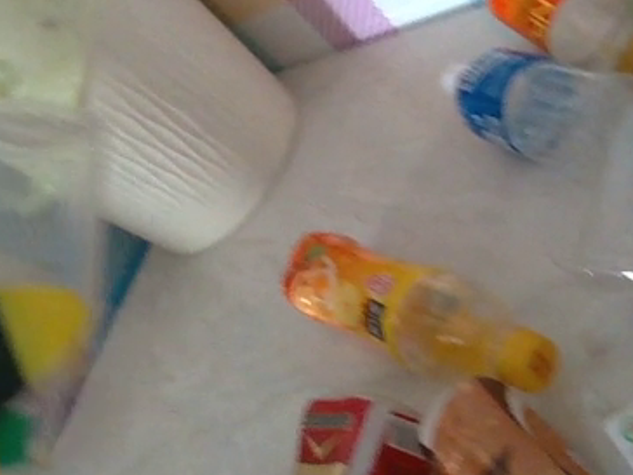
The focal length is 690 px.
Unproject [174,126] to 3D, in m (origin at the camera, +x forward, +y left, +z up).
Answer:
(0.596, 0.124, 0.098)

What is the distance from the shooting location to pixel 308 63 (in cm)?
75.3

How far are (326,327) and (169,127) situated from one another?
0.224 meters

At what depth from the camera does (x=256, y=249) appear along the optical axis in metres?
0.640

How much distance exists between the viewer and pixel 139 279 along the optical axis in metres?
0.774

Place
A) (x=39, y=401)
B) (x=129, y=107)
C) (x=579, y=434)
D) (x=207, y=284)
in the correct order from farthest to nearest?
(x=207, y=284)
(x=129, y=107)
(x=579, y=434)
(x=39, y=401)

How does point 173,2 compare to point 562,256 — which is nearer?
point 562,256

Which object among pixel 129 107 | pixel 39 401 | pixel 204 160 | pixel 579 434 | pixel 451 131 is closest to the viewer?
pixel 39 401

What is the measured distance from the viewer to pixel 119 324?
2.475 ft

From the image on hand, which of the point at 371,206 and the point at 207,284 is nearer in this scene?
the point at 371,206

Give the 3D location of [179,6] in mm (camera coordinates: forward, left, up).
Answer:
(601, 122, 207)

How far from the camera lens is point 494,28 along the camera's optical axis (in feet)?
1.835

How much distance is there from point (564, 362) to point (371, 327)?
110 mm

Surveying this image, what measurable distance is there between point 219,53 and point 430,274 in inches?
13.25

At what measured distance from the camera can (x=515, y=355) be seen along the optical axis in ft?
1.132

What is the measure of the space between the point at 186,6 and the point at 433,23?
0.228 m

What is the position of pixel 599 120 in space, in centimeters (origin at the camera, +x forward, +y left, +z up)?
(37.8, -15.9, 6.6)

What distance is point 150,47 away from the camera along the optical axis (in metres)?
0.565

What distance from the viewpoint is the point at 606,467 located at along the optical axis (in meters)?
0.288

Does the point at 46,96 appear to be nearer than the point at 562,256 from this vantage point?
No

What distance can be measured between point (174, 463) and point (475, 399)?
0.319 meters

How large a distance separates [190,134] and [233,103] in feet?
0.178

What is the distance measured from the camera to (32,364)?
0.751 feet
